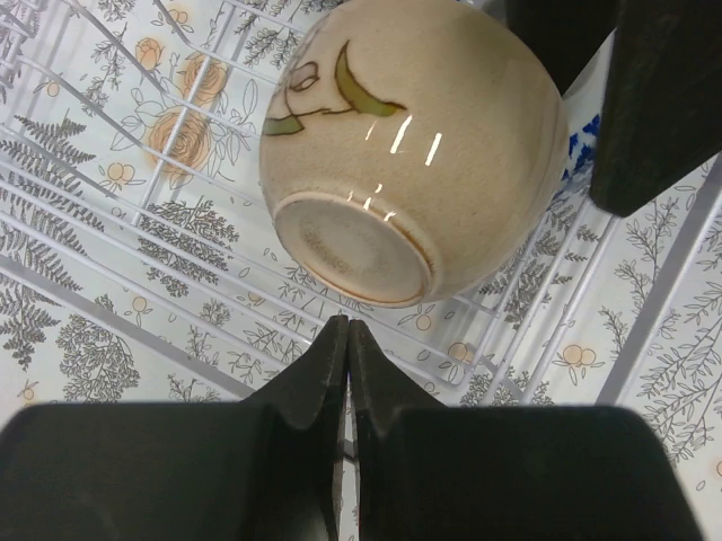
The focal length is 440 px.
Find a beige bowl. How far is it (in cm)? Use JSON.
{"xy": [414, 141], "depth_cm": 12.0}
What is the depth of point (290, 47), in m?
0.250
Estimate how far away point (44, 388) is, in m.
0.273
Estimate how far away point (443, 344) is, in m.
0.241
